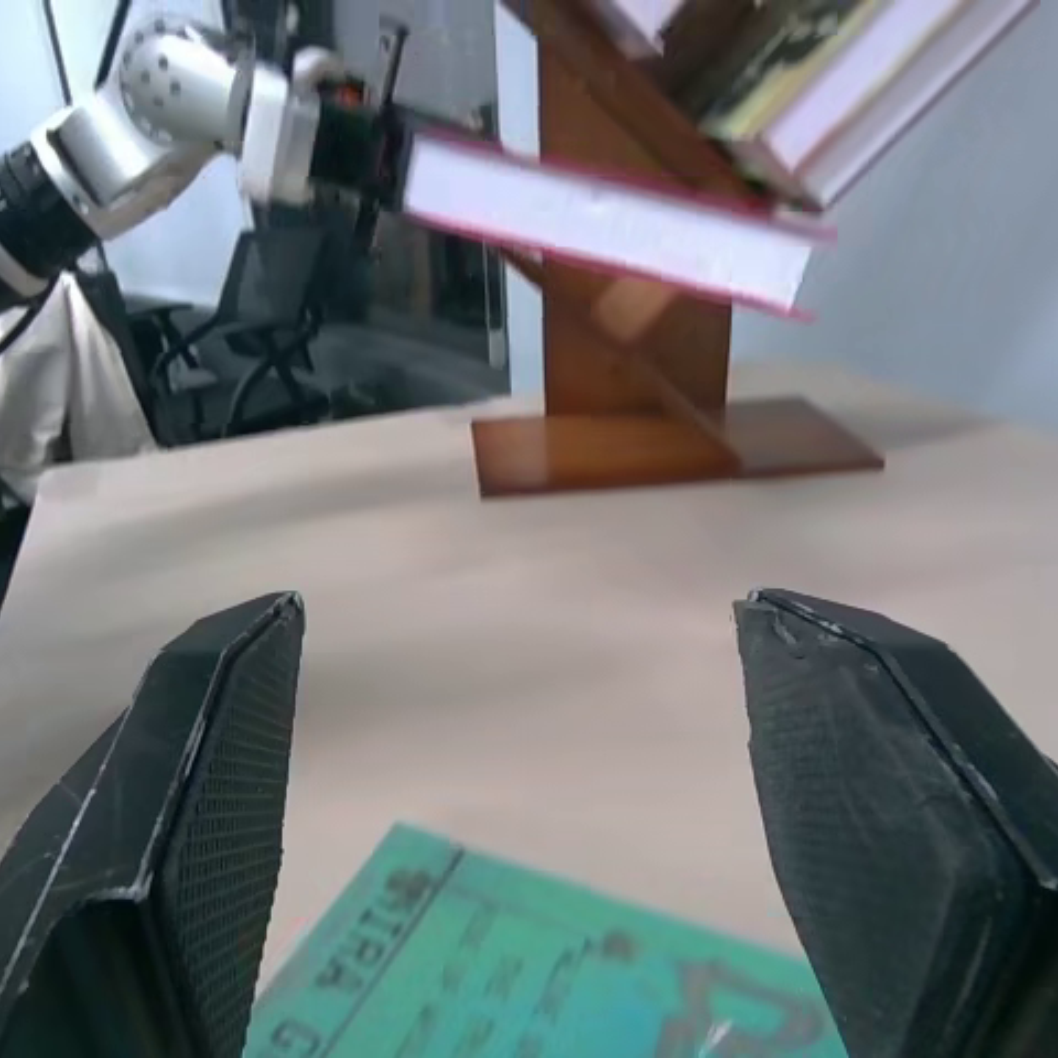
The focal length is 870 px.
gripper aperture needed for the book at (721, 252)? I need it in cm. about 4 centimeters
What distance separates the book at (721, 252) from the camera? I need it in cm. about 37 centimeters
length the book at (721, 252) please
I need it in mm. about 182 millimeters
